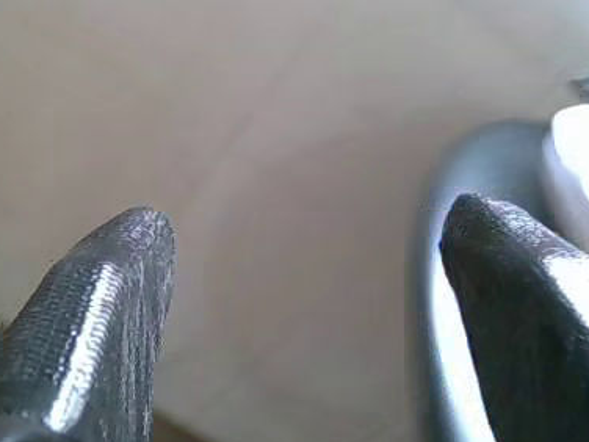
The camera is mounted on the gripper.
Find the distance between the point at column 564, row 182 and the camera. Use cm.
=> 31.2 cm
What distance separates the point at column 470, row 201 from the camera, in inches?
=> 4.1 in
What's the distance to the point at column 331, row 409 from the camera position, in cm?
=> 85.3 cm
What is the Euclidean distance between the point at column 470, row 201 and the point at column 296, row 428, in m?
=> 0.835 m
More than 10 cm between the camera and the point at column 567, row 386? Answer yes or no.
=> no
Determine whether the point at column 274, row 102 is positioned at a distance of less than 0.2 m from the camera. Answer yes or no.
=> no
